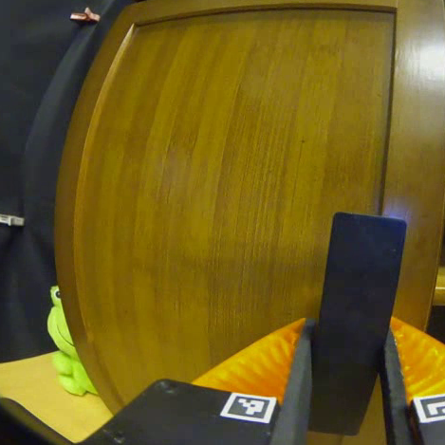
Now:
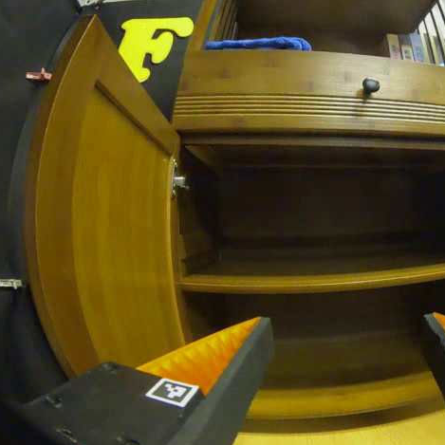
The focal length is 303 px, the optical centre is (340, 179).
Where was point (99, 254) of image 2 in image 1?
moved
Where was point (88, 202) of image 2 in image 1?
moved
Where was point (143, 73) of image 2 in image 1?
hidden
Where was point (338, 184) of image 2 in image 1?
hidden
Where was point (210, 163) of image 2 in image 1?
hidden
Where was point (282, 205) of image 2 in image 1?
hidden
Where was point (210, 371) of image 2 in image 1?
on the gripper
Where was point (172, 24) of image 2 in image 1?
out of view
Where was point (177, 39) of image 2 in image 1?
out of view
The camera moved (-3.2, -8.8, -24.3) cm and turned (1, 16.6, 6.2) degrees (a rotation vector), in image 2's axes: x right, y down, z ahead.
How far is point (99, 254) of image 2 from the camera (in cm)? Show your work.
Match in image 1: it moved, so can't triangulate
Estimated depth: about 15.0 cm
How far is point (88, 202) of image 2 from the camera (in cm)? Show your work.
Match in image 1: it moved, so can't triangulate
Estimated depth: about 14.2 cm
